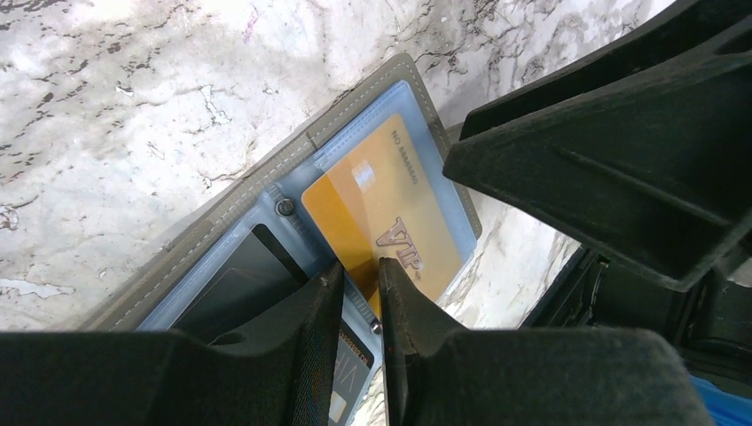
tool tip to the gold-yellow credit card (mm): 24
